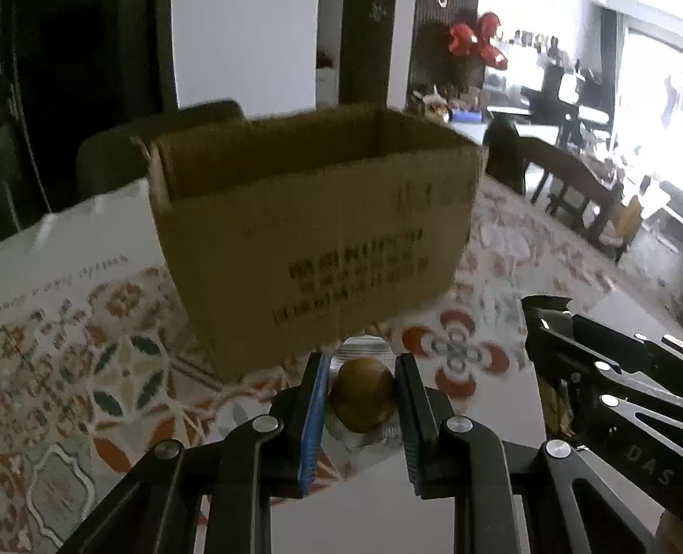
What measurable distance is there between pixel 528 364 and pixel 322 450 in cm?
18.7

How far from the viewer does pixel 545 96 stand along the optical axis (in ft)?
8.99

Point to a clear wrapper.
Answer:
[363, 392]

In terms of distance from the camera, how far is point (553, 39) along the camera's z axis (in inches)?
90.32

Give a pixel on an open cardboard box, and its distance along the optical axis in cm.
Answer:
(311,231), 18.4 cm

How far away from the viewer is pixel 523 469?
6.0cm

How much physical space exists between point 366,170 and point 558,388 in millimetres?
152

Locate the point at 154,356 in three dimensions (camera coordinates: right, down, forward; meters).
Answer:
(-0.163, 0.068, 0.249)

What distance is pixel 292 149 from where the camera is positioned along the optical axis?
0.29m

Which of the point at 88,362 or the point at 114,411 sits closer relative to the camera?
the point at 114,411

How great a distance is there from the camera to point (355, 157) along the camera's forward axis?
1.077ft

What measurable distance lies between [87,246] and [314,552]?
1.525 feet

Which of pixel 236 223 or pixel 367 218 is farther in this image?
pixel 367 218

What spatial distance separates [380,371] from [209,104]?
652 millimetres

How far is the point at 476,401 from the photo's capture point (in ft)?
0.74

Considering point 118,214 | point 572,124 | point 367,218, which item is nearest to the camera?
point 367,218

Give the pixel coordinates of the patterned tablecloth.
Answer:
(43, 359)

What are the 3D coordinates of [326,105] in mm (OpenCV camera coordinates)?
(-186, -1849, 3220)

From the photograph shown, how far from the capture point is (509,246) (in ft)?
1.25

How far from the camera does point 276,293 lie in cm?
20.0
